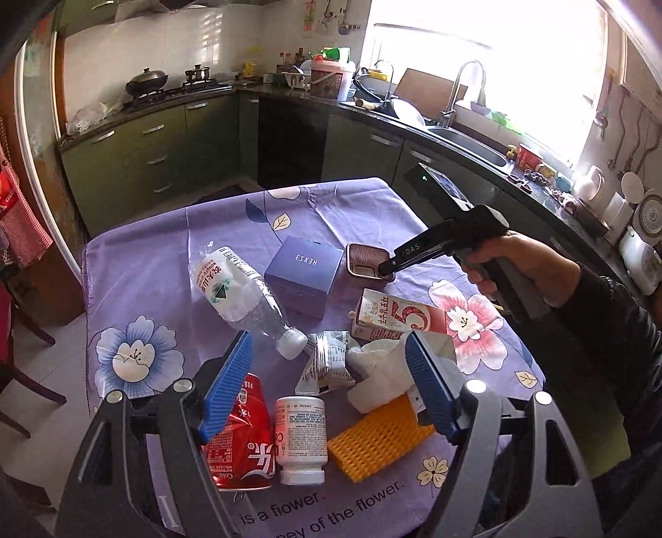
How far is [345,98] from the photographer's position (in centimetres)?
106.4

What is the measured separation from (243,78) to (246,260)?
2.054 m

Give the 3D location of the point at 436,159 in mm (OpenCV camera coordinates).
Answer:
(384, -398, 793)

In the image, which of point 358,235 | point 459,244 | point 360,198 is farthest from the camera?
point 360,198

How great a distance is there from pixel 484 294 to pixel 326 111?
109.2cm

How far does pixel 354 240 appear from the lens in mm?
427

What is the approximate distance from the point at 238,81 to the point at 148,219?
1821 mm

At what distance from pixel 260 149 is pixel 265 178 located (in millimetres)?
206

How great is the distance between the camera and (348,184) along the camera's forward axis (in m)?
0.516

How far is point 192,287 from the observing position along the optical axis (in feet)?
1.033

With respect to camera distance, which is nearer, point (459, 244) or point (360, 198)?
point (459, 244)

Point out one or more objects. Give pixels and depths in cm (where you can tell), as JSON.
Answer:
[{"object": "brown plastic tray", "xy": [364, 265], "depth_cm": 35.6}, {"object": "red cola can", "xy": [240, 439], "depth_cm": 15.7}, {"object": "blue box", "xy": [304, 269], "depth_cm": 29.4}, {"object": "clear plastic bottle", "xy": [244, 298]}, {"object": "milk carton", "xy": [393, 317], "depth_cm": 28.6}, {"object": "white pill bottle", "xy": [300, 439], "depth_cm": 17.6}]

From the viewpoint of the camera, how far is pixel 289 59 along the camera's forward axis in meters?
1.393

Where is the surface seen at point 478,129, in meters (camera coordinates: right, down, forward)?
(0.774, -0.733, 1.004)

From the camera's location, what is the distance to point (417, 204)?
943 millimetres

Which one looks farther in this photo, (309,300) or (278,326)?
(309,300)

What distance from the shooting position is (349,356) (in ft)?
0.799

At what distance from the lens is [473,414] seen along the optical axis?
64 mm
